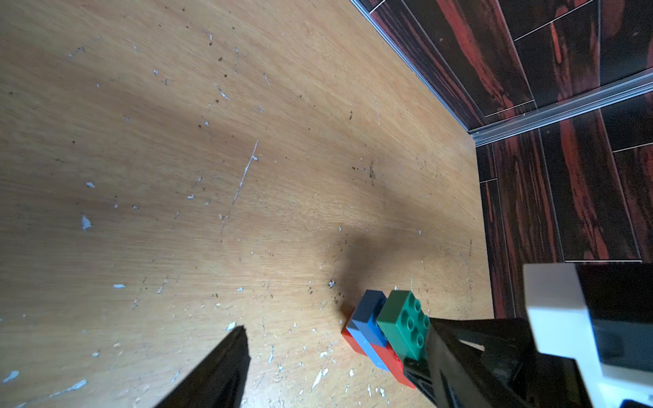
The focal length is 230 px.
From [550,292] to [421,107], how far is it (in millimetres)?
450

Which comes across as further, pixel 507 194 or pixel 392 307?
pixel 507 194

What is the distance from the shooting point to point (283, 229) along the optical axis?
0.712ft

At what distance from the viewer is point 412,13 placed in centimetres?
39.5

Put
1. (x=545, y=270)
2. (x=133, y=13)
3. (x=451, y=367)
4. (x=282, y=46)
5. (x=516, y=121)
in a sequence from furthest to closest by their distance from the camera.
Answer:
(x=516, y=121) > (x=282, y=46) > (x=133, y=13) > (x=545, y=270) > (x=451, y=367)

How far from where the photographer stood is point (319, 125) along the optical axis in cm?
27.0

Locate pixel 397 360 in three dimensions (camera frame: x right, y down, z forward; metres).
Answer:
(0.056, 0.127, 0.202)

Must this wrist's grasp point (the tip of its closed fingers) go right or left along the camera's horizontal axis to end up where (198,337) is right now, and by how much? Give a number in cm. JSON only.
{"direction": "left", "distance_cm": 9.5}

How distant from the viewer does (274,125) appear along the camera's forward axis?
8.96 inches

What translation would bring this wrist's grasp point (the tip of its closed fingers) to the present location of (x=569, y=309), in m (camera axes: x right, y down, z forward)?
(0.098, -0.010, 0.000)

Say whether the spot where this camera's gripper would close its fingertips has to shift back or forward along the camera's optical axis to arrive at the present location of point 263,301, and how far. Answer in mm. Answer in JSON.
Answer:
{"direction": "forward", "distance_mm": 99}

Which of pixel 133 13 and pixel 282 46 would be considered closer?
pixel 133 13

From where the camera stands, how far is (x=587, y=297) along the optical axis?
0.314 feet

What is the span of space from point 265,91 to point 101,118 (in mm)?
126

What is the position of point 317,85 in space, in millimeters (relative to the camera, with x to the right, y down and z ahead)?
(-20, -138, 278)

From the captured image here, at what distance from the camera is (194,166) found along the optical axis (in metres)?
0.174

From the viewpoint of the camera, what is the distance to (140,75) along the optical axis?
15.9cm

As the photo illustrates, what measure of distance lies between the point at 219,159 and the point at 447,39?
47.8 centimetres

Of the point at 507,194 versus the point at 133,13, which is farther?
the point at 507,194

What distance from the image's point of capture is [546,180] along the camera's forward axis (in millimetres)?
592

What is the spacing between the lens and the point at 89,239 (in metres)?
0.132

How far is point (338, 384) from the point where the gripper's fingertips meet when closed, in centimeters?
18.4

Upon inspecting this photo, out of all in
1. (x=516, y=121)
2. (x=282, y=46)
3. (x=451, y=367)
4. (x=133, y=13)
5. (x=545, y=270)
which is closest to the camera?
(x=451, y=367)

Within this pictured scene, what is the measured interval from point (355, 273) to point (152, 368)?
19.1 cm

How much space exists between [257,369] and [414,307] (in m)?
0.135

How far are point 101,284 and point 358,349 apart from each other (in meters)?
0.221

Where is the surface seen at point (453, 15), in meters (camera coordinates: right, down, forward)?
(0.207, -0.311, 0.397)
